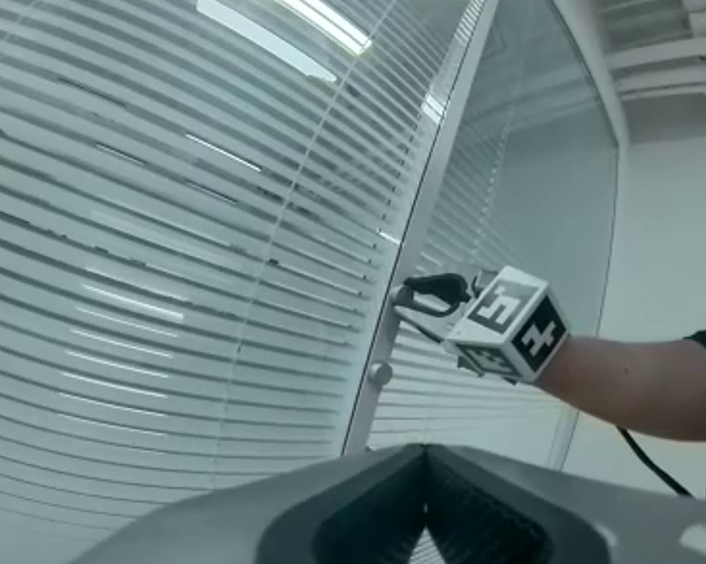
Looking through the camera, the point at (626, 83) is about 0.846 metres away.
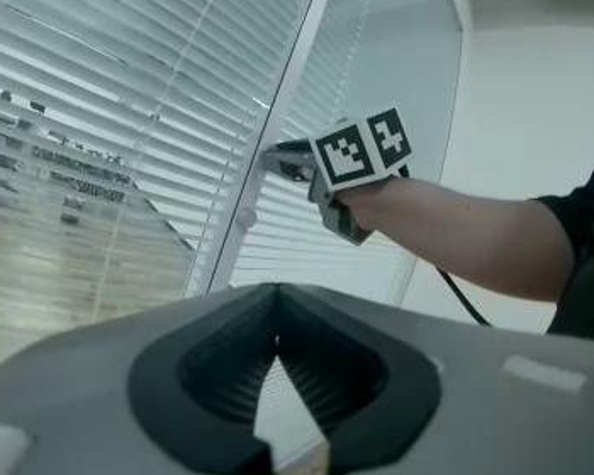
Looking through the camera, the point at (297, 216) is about 0.470 metres away.
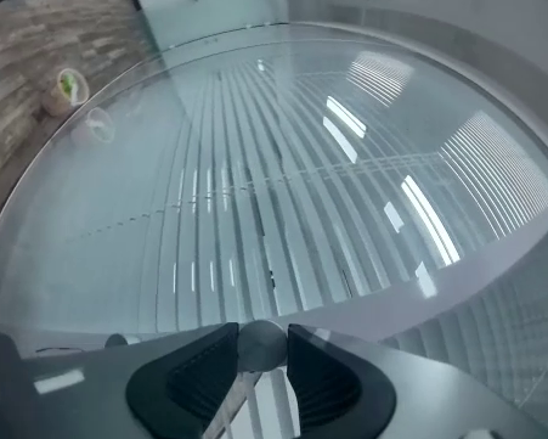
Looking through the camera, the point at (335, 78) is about 0.402 metres away.
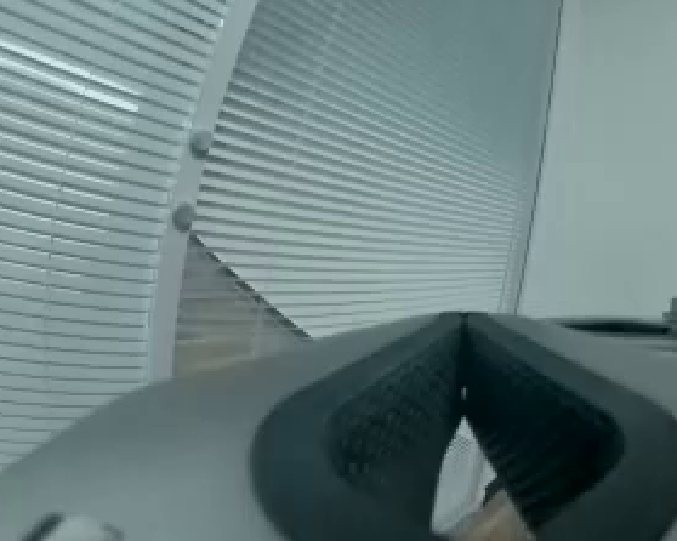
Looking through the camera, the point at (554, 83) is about 0.882 metres away.
